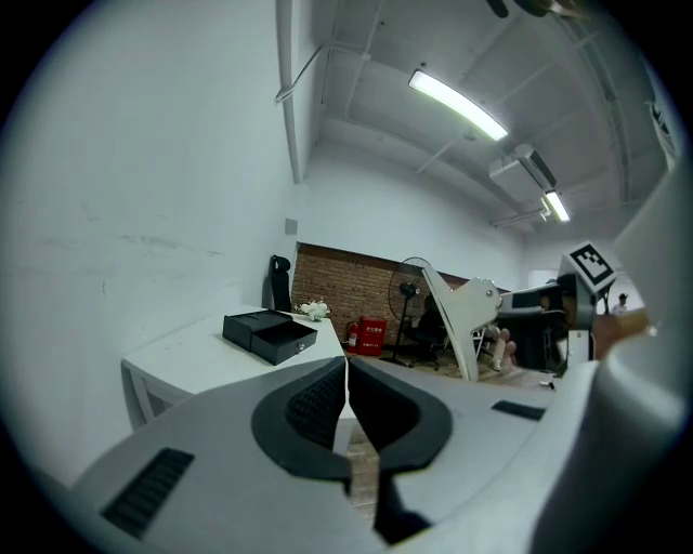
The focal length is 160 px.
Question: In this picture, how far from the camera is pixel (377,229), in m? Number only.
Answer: 2.31

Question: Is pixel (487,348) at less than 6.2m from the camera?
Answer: Yep

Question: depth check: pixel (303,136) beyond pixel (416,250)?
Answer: Nope

